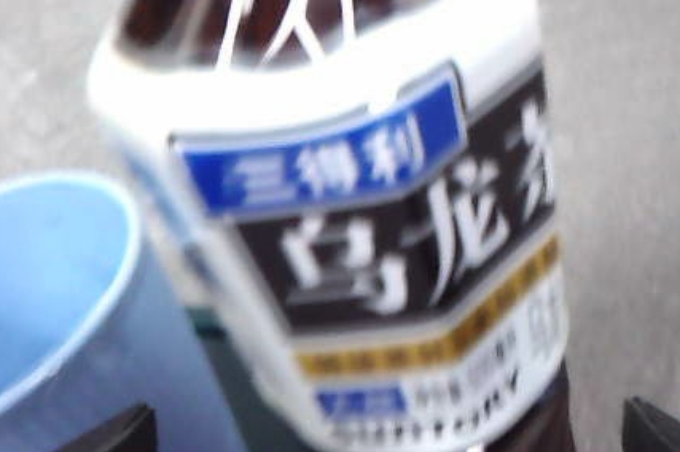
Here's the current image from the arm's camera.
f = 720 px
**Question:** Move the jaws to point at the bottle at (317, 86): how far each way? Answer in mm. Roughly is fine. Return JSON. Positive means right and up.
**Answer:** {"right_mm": -9, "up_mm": 61}

